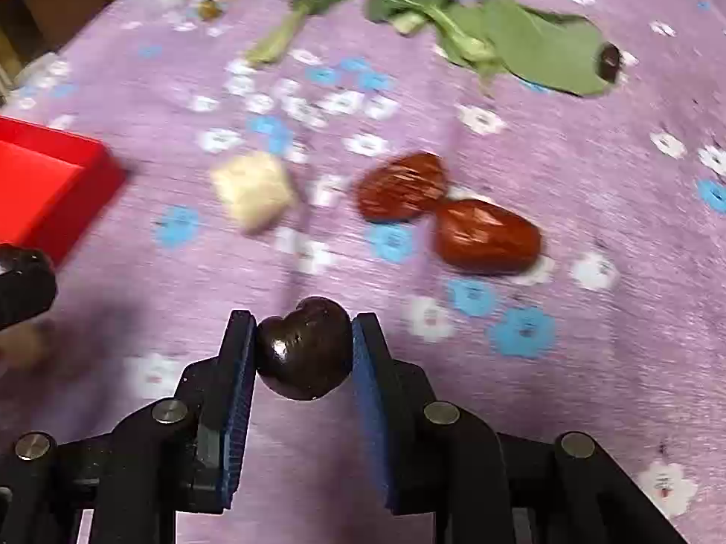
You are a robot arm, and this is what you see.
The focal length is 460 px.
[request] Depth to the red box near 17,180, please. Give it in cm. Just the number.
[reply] 30.8
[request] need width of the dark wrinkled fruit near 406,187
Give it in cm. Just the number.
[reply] 2.7
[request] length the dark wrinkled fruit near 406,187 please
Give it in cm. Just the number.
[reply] 4.2
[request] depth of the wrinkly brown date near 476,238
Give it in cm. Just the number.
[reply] 16.5
